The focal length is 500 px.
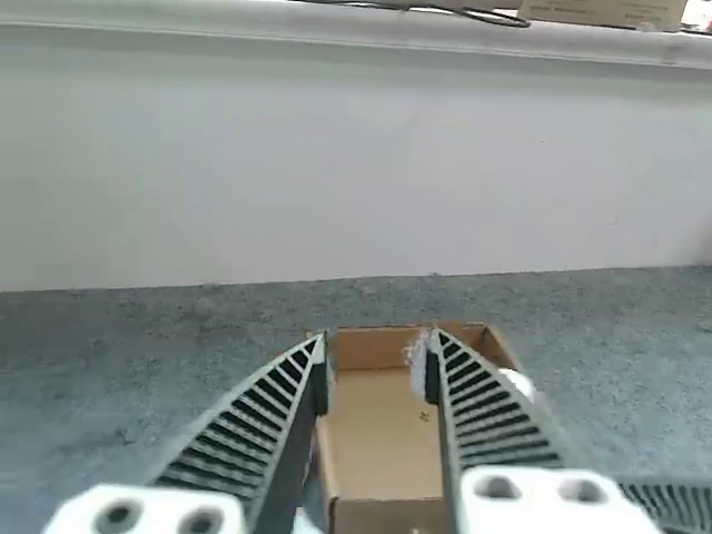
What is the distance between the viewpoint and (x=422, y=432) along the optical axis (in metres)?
0.345

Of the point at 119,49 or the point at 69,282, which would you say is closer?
the point at 119,49

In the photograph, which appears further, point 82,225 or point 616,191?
point 616,191

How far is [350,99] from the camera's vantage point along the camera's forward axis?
0.460 m

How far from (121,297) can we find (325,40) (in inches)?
11.57

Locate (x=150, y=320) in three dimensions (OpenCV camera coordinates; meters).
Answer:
(-0.179, 0.048, 0.438)

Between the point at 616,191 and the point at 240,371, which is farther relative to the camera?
the point at 616,191

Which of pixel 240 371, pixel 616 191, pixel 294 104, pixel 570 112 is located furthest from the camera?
pixel 616 191

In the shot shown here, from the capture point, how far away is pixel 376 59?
0.448 metres

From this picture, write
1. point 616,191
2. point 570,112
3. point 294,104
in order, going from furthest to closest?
point 616,191, point 570,112, point 294,104

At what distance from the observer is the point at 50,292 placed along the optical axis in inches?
18.40

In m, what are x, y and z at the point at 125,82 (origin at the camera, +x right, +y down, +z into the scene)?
(-0.191, -0.151, 0.416)

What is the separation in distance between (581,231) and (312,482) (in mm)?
436

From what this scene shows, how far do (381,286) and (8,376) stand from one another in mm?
319

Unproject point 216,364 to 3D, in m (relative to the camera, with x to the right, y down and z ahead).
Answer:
(-0.110, 0.077, 0.395)

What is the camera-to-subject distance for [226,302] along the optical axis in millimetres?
469

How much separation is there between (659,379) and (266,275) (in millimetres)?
369

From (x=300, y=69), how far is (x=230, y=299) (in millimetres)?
218

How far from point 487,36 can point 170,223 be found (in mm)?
339

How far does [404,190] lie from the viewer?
1.690 ft

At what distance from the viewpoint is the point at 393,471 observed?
31.7 cm

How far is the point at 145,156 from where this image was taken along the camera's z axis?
447 millimetres

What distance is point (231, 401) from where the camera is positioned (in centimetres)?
10.2
